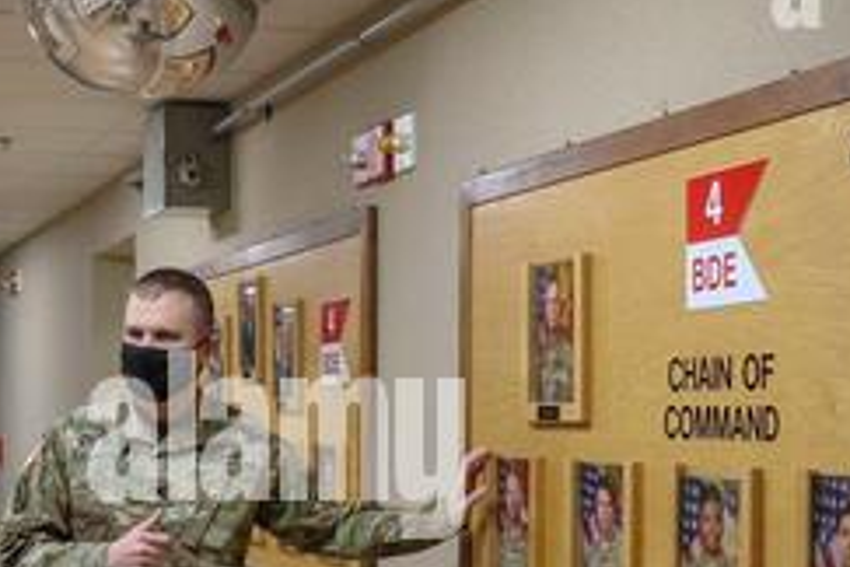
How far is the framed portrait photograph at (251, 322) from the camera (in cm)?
460.9
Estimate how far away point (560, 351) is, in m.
2.889
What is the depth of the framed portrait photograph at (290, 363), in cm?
433.6
